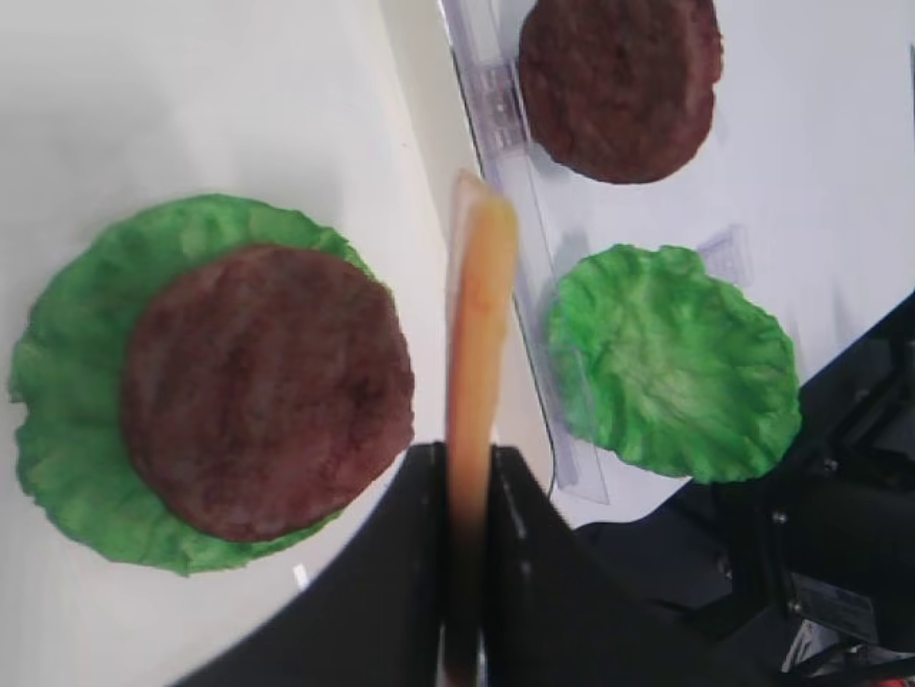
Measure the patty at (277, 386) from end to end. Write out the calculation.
Actual size ≈ 8.7 cm
Edges: (127, 439), (405, 342)
Apparent size = √((405 - 127)² + (439 - 342)²) = 294 px
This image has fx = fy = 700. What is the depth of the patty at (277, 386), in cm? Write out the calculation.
Depth = focal length × actual size / apparent size = 700 × 8.7 / 294 = 20.7 cm
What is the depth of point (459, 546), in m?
0.093
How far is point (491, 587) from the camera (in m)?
0.096
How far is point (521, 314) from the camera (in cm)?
31.6
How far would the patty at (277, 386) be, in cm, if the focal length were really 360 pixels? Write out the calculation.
Depth = focal length × actual size / apparent size = 360 × 8.7 / 294 = 10.7 cm
